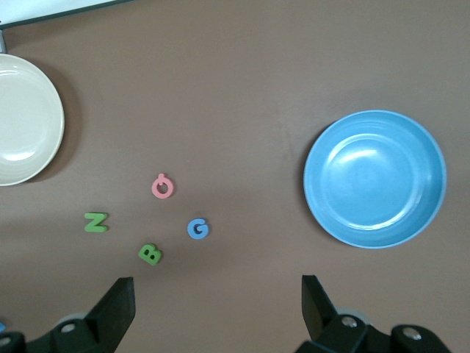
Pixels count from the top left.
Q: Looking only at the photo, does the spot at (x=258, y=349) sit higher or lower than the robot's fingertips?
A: lower
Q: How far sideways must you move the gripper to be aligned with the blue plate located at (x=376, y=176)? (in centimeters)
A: right 22.1 cm
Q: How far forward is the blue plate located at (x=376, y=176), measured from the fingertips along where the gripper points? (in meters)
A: around 0.260 m
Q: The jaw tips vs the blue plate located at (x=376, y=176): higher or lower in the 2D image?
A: lower
